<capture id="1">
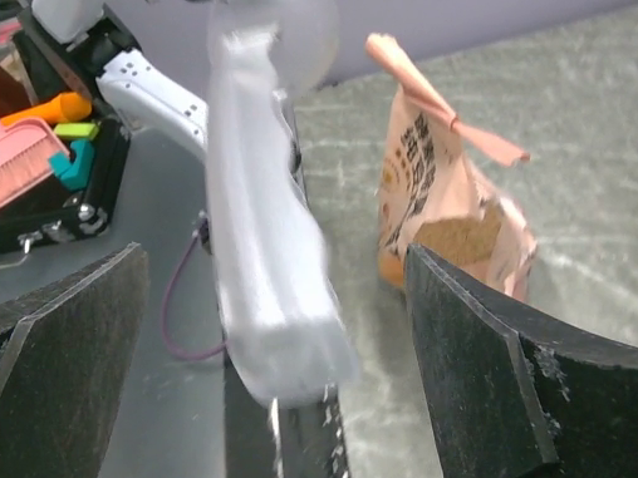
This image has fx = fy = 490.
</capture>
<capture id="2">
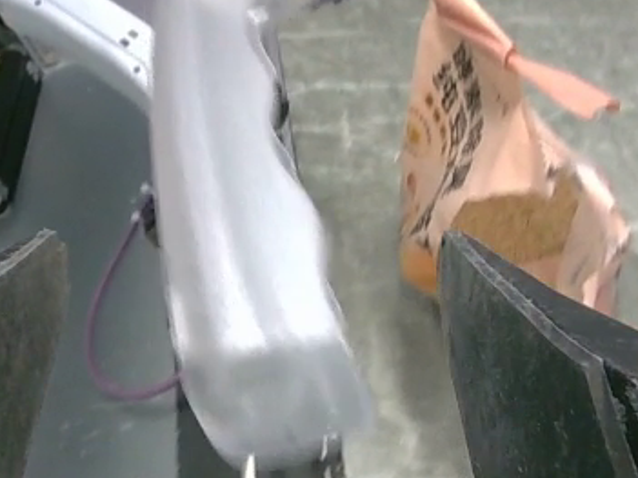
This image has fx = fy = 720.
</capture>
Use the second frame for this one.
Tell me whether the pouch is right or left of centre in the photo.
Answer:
right
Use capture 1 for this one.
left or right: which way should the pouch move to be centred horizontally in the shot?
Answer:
left
